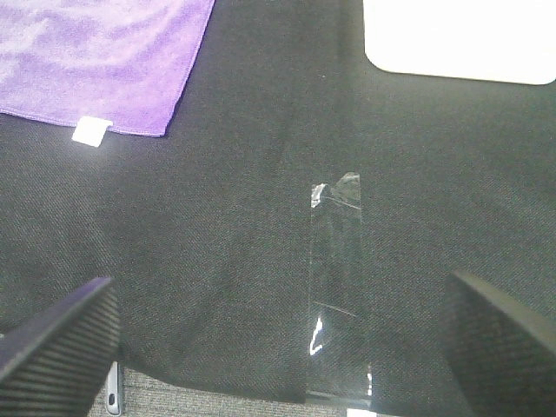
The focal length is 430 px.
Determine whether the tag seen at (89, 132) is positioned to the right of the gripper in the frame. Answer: No
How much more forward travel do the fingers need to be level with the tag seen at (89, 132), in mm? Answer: 307 mm
